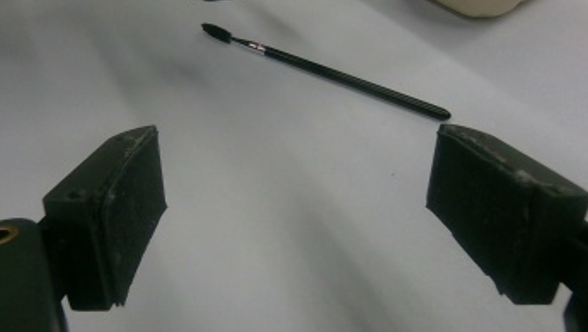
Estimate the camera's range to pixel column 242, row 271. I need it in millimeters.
156 mm
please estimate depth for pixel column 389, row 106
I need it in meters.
0.198 m
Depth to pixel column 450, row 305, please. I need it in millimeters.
140 mm
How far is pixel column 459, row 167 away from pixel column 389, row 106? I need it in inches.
4.3 in
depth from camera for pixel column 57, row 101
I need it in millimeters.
231 mm
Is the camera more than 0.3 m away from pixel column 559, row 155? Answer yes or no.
no
